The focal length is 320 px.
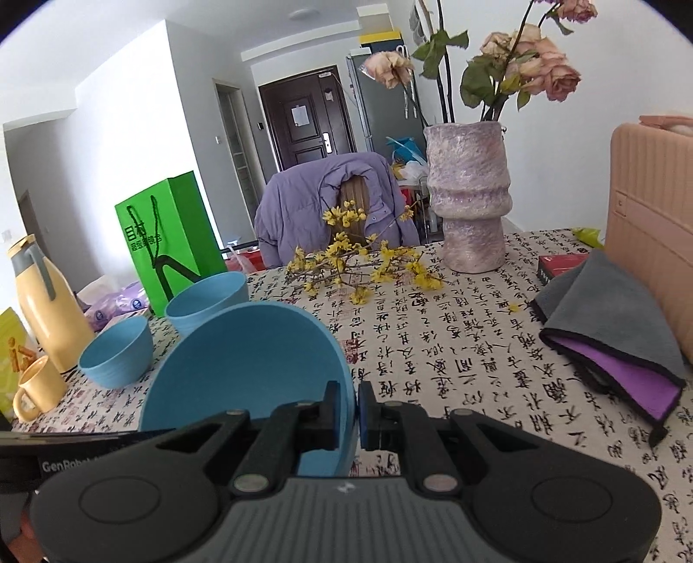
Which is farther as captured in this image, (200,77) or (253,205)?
(253,205)

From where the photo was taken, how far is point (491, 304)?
412 millimetres

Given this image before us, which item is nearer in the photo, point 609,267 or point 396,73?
point 609,267

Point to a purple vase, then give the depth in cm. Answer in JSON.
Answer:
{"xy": [470, 190], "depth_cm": 41.8}

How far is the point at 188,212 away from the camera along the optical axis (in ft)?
1.76

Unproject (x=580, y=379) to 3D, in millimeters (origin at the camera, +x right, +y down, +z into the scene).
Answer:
(232, 66, 257)

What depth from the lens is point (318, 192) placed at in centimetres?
112.8

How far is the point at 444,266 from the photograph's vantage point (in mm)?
540

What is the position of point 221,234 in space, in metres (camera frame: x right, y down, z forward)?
(-1.194, -0.740, 2.809)

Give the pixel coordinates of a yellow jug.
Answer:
[43,307]

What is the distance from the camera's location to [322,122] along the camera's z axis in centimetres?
412.6

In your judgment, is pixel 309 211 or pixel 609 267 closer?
pixel 609 267

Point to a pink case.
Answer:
[650, 225]

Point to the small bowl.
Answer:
(117,351)

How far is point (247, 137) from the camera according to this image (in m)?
3.58

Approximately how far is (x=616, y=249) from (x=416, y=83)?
2.80 metres

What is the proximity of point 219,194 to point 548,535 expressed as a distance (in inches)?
128.95

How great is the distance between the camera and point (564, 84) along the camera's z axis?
0.754 ft

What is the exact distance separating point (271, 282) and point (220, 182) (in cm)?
274.6

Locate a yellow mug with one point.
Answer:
[36, 385]

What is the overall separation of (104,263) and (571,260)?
407.9 centimetres

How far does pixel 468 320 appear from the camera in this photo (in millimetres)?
392
